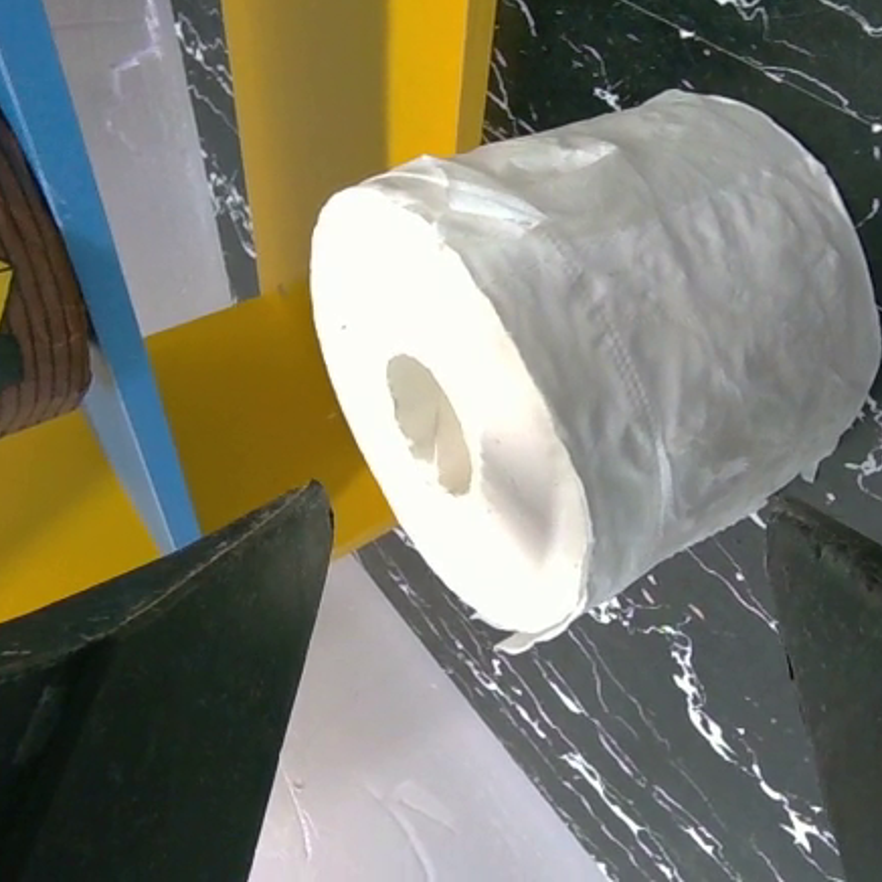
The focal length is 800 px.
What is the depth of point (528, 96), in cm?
26.4
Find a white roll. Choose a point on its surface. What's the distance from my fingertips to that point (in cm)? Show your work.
Where the fingertips would meet: at (544, 502), depth ≈ 14.9 cm
White roll: at (609, 359), depth ≈ 14.7 cm
Forward = object depth - fingertip depth = 14.7 - 14.9 = -0.2 cm
Right of the fingertips ≈ 1.2 cm
Down from the fingertips ≈ -2.7 cm
Total distance = sqrt(forward^2 + right^2 + down^2) = sqrt((-0.2)^2 + 1.2^2 + (-2.7)^2) = 3.0 cm
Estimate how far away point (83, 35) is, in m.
0.50
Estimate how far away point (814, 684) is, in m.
0.12
